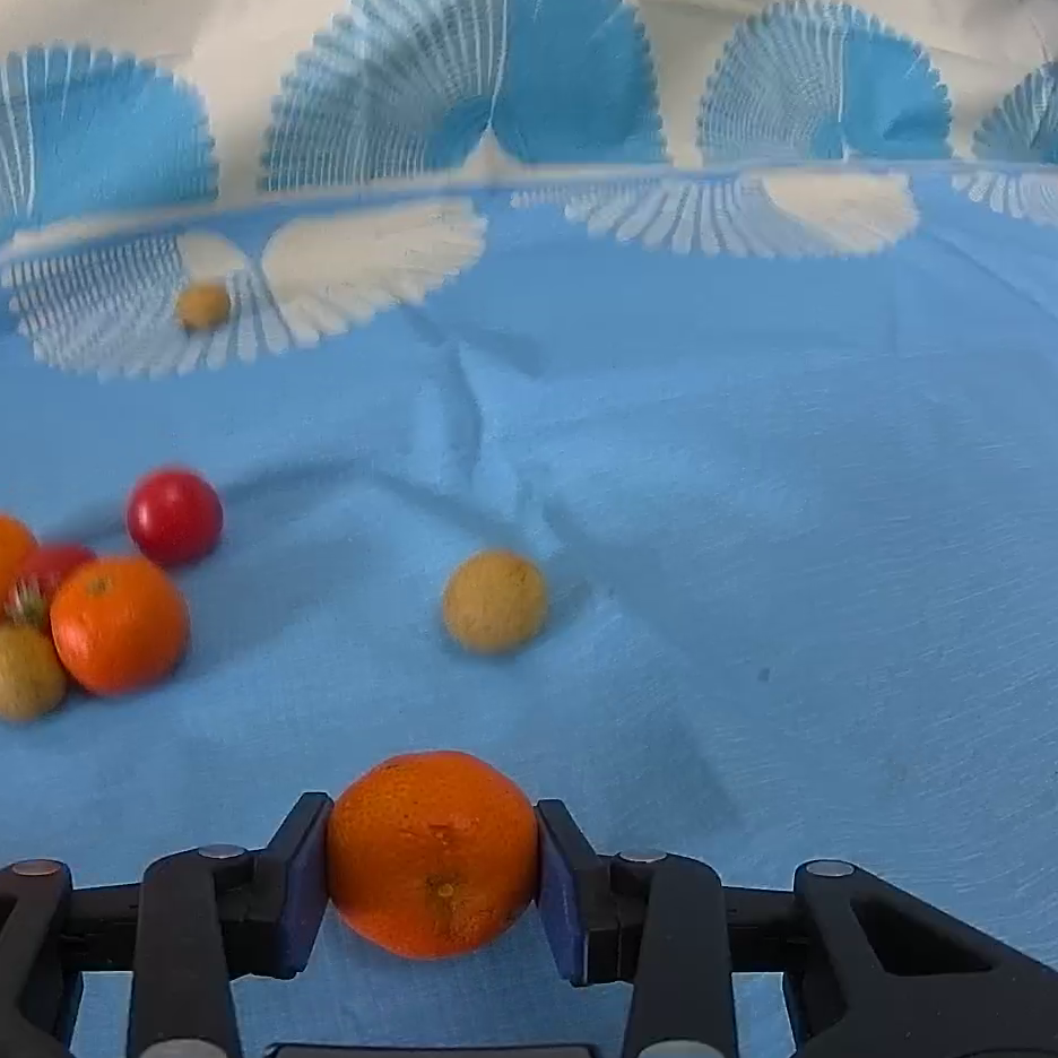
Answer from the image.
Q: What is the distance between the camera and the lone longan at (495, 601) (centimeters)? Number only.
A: 20.3
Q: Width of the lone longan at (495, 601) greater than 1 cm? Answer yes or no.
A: Yes
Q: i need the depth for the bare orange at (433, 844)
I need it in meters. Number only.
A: 0.118
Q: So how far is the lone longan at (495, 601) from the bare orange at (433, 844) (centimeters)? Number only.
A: 9.3
